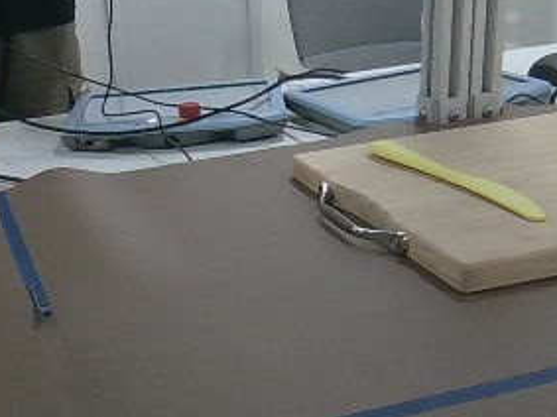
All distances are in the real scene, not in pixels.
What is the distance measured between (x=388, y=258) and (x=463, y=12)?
0.30 metres

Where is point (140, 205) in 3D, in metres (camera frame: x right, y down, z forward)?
(-0.099, -0.002, 0.655)

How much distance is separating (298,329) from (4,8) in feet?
4.24

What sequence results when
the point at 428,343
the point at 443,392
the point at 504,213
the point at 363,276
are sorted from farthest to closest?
the point at 504,213 → the point at 363,276 → the point at 428,343 → the point at 443,392

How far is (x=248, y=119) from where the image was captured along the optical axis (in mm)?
1187

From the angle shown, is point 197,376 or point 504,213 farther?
point 504,213

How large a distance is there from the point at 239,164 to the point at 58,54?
101.4 centimetres

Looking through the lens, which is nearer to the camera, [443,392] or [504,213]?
[443,392]

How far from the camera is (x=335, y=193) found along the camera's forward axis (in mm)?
629

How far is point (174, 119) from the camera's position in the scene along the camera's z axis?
1.19m

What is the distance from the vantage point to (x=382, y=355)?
0.44 metres

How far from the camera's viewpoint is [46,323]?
1.575ft

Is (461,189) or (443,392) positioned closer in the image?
(443,392)

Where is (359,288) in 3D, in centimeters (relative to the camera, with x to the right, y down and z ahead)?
(4.4, 4.4, 50.9)

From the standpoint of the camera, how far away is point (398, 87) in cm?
129.4

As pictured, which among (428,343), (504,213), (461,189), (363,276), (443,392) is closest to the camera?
(443,392)

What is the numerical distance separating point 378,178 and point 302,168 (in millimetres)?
67

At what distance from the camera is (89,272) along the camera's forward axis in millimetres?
542

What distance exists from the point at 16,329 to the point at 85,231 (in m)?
0.15

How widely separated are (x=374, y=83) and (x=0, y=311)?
91.3 centimetres

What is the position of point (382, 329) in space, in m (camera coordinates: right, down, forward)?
(0.052, 0.061, 0.463)

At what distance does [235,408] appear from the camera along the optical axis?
396 mm

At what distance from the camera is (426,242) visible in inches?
20.68
